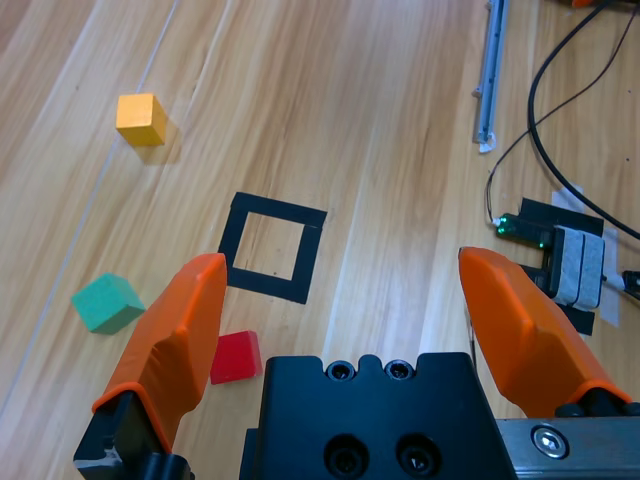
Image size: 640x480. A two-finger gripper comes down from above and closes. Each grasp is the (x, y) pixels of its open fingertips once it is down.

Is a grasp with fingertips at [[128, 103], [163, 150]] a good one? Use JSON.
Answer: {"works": true}

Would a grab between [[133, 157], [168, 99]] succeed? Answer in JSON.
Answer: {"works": true}

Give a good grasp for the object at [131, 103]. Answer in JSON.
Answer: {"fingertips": [[118, 145], [176, 111]]}

